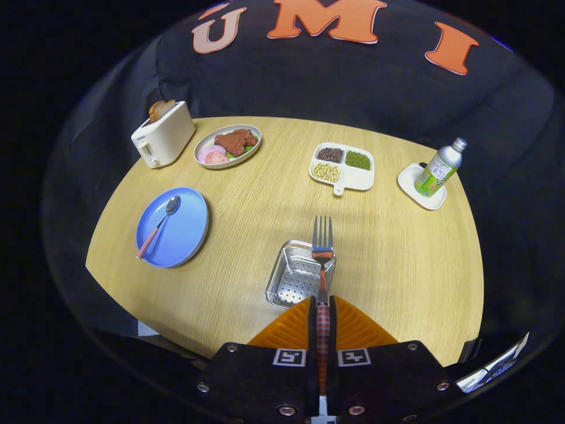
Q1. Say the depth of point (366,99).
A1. 483 mm

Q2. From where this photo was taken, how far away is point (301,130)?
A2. 551 mm

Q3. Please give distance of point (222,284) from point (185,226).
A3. 166 mm

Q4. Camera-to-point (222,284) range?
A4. 319 mm

